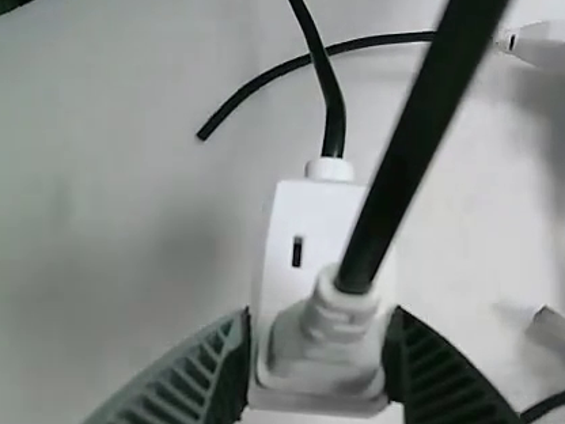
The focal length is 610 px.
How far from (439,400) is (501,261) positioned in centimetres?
14.3

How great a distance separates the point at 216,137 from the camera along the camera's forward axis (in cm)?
27.8

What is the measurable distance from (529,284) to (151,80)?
0.193 meters

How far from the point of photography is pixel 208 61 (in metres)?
0.290

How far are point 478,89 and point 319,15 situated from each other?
79 millimetres

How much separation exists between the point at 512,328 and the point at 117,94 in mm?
208

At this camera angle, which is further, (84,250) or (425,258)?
(84,250)

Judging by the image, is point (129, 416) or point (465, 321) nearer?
point (129, 416)

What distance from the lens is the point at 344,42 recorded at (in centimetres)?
26.5

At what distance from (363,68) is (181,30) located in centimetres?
9.5

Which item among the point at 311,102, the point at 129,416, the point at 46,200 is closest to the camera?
the point at 129,416

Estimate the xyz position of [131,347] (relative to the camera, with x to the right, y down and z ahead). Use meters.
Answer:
(-0.064, 0.057, 0.262)

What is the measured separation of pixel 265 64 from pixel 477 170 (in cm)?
10.7

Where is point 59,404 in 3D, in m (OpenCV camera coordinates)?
(-0.095, 0.082, 0.265)

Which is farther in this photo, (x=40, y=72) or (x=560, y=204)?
(x=40, y=72)

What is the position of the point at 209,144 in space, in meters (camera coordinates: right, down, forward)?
(-0.033, -0.030, 0.278)

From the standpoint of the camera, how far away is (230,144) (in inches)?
10.82

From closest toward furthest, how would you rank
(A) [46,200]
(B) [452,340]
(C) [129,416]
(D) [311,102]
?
(C) [129,416], (B) [452,340], (D) [311,102], (A) [46,200]

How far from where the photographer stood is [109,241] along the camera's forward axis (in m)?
0.281

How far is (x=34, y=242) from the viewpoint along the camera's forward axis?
293 mm

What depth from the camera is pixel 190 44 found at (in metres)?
0.296

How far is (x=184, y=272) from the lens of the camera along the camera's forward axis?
26.5cm

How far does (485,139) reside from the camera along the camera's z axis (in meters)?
0.240
